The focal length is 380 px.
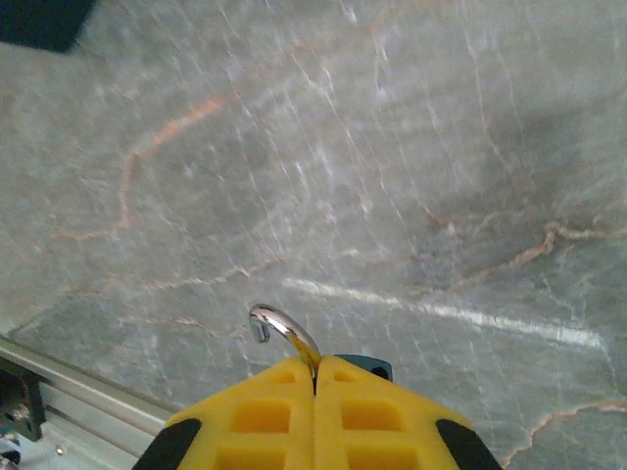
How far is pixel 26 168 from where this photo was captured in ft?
0.907

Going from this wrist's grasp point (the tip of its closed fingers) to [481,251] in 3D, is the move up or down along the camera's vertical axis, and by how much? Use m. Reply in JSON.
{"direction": "up", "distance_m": 0.028}

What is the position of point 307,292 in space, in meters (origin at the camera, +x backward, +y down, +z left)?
(-0.186, 0.029, 0.005)

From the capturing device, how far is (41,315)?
1.031ft

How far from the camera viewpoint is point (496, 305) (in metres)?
0.146

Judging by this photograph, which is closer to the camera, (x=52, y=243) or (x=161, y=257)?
(x=161, y=257)

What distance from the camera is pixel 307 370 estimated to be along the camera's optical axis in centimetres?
8.3

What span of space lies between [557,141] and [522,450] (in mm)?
122

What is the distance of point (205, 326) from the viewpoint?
0.737ft

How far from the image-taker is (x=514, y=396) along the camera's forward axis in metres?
0.150

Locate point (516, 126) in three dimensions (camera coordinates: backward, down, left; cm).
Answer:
(-13.1, -3.6, -6.8)

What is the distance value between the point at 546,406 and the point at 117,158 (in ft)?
0.822

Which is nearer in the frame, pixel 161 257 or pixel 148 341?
pixel 161 257

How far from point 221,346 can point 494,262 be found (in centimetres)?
15.5

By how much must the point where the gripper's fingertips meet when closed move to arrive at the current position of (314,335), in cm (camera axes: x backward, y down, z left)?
(-9.6, 1.6, 0.2)

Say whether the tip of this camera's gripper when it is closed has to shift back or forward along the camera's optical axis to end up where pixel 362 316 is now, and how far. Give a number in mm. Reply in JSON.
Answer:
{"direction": "forward", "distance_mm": 81}

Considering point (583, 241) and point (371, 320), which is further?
point (371, 320)

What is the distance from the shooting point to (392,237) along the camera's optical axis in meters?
0.160

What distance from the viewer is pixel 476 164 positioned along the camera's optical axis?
0.139 meters

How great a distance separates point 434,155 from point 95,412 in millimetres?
326

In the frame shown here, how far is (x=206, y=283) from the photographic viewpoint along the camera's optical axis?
8.52 inches

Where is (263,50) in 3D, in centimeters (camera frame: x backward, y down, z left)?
(-16.8, -8.0, 2.4)

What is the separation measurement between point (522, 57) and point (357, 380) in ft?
0.382

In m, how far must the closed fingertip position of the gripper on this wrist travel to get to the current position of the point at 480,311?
0.085

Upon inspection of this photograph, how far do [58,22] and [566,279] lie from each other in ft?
0.891

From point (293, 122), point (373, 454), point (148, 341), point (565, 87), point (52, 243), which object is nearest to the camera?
point (373, 454)

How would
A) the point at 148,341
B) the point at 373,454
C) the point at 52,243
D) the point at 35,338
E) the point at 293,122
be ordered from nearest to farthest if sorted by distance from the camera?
1. the point at 373,454
2. the point at 293,122
3. the point at 148,341
4. the point at 52,243
5. the point at 35,338
